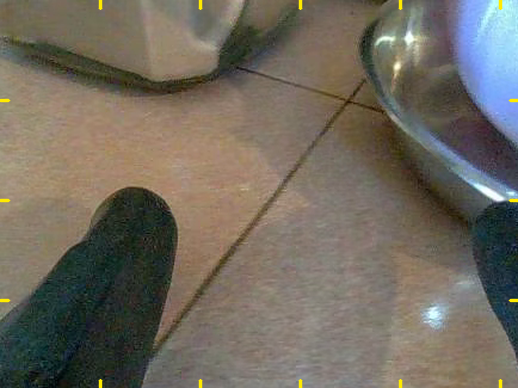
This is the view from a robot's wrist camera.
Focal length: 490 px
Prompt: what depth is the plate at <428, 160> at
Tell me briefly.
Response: The camera is 0.134 m from the plate at <428, 160>.

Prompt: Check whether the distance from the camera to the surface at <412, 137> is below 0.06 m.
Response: No

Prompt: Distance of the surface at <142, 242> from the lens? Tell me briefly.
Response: Close to 0.084 m.

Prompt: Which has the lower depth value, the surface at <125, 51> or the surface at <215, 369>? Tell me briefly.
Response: Going with the surface at <215, 369>.

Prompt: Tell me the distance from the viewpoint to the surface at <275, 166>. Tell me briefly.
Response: About 0.171 m from the camera.

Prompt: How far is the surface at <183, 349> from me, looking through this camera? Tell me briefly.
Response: It's roughly 0.119 m from the lens.

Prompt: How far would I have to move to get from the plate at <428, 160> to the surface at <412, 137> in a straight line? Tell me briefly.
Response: Roughly 0.008 m.

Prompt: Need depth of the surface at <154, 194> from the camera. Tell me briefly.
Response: About 0.099 m.

